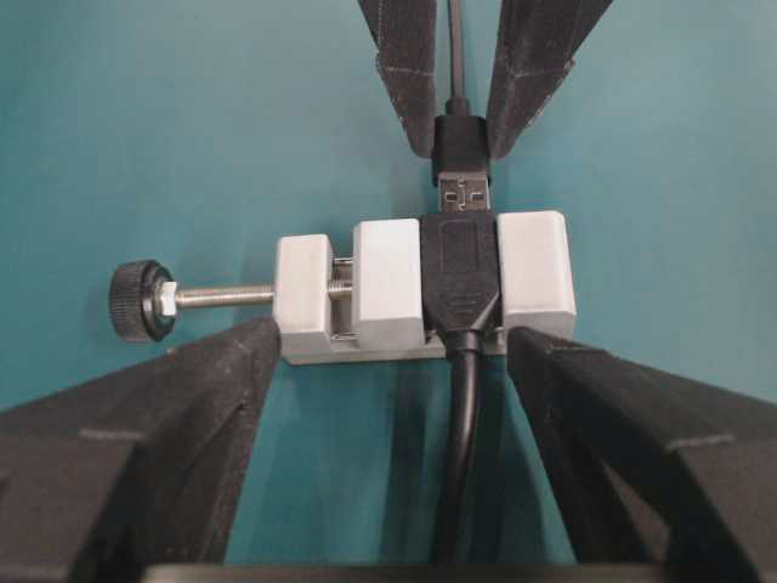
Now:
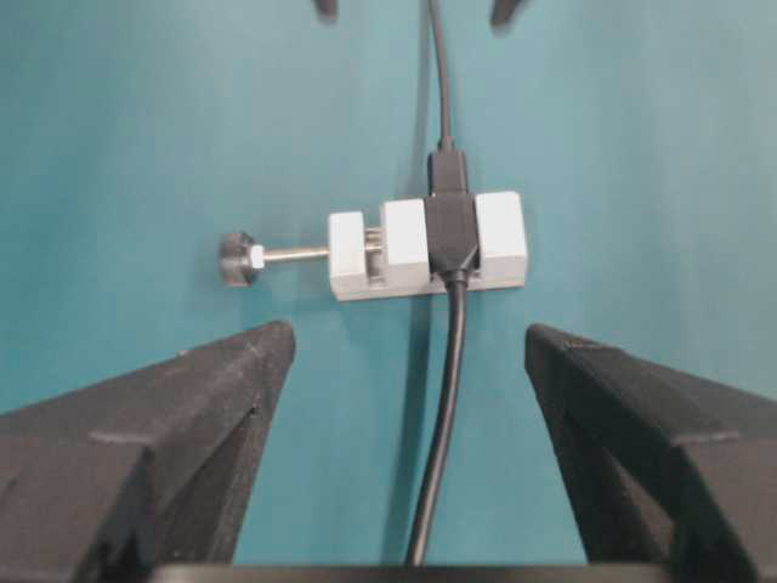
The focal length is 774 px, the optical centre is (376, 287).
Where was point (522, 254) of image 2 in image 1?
[566, 310]
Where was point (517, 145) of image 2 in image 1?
[556, 140]
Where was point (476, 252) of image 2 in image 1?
[496, 303]
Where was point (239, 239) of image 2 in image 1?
[142, 273]
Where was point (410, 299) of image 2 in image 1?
[396, 366]
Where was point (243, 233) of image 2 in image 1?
[150, 263]
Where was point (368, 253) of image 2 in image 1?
[333, 298]
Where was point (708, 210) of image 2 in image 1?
out of view
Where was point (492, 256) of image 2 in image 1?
[519, 311]
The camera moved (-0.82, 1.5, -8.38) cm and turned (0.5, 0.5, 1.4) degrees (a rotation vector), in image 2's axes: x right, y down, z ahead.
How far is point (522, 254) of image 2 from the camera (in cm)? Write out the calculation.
Match in image 1: (566, 310)
Lens distortion: small
Without the rotation = (566, 310) rotated by (-0.5, -0.5, -1.4) degrees = (559, 312)
Disparity in y = 312 - 254 = 58 px
Pixels from centre = 312 - 287 = 25 px
Depth = (focal length * move down - pixels from centre * move ahead) / disparity = (774 * 1.5 - 25 * (-8.38)) / 58 = (1161 - (-209.5)) / 58 = 1370.5 / 58 = 23.6 cm
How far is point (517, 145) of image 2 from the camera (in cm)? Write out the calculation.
Match in image 1: (556, 140)
Lens distortion: small
Without the rotation = (556, 140) rotated by (-0.5, -0.5, -1.4) degrees = (545, 143)
Disparity in x = 545 - 517 = 28 px
Pixels from centre = 545 - 376 = 169 px
Depth = (focal length * move right - pixels from centre * move ahead) / disparity = (774 * (-0.82) - 169 * (-8.38)) / 28 = (-634.68 - (-1416.22)) / 28 = 781.54 / 28 = 27.9 cm
